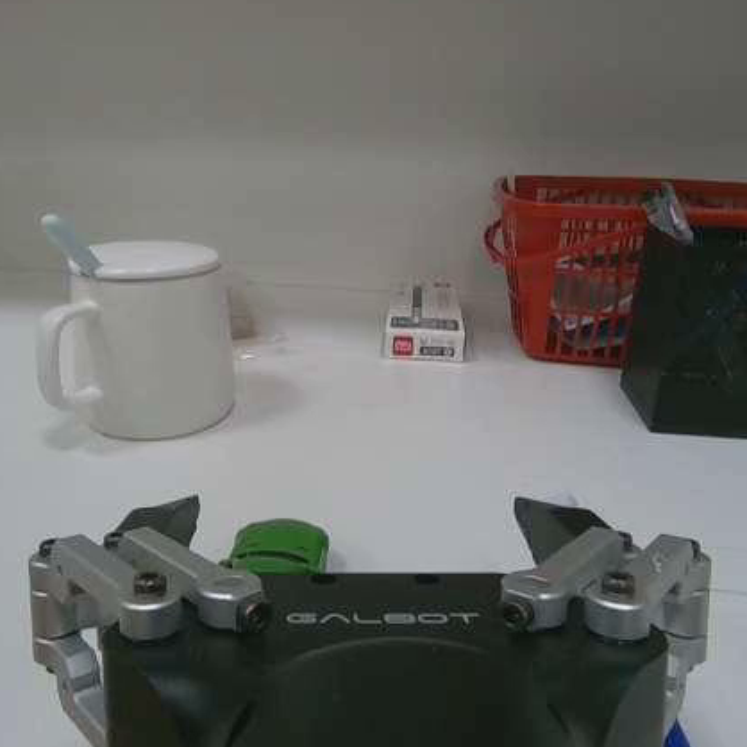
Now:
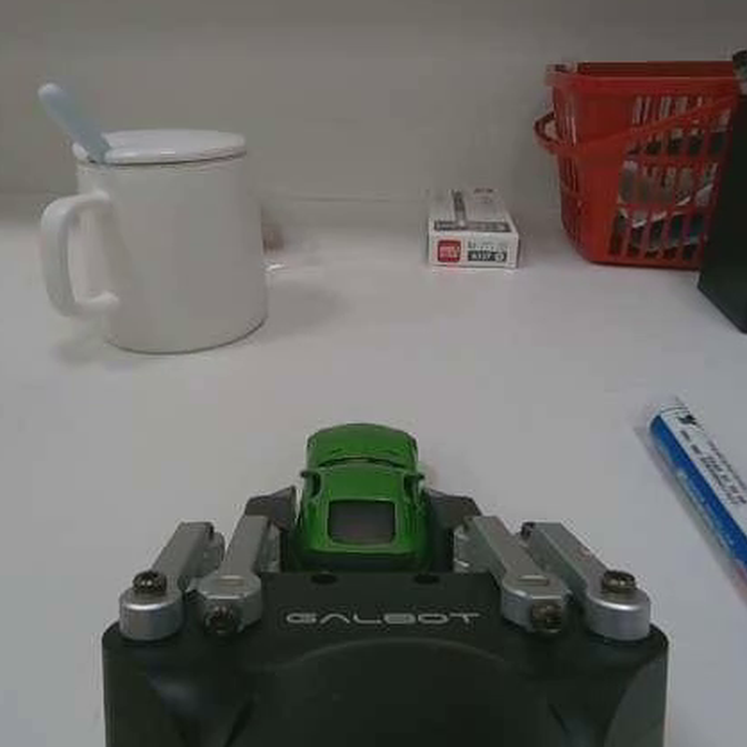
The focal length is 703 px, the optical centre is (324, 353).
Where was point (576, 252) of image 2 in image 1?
[519, 347]
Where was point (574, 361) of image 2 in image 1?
[500, 456]
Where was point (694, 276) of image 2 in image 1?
[618, 374]
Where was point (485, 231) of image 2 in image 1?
[435, 328]
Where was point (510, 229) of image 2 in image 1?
[458, 327]
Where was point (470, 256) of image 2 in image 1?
[422, 351]
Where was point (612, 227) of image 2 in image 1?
[547, 329]
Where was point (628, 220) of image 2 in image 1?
[561, 323]
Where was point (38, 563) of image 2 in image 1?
[23, 632]
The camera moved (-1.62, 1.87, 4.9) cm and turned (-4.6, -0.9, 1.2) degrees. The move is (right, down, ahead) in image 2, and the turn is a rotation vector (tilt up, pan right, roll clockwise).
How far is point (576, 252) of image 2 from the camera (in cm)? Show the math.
In image 1: (519, 347)
Lens distortion: small
With the camera's turn undone = (519, 347) rotated by (4.6, 0.9, -1.2) degrees = (531, 286)
Disparity in x = 531 - 576 = -45 px
Pixels from centre = 531 - 324 = 207 px
Depth = (focal length * move right - pixels from centre * move ahead) / disparity = (703 * (-1.62) - 207 * 4.9) / (-45) = (-1138.86 - 1014.3) / (-45) = -2153.16 / (-45) = 47.8 cm
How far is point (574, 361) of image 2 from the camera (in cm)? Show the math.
In image 1: (500, 456)
Lens distortion: small
With the camera's turn undone = (500, 456) rotated by (4.6, 0.9, -1.2) degrees = (512, 395)
Disparity in x = 512 - 574 = -62 px
Pixels from centre = 512 - 324 = 188 px
Depth = (focal length * move right - pixels from centre * move ahead) / disparity = (703 * (-1.62) - 188 * 4.9) / (-62) = (-1138.86 - 921.2) / (-62) = -2060.06 / (-62) = 33.2 cm
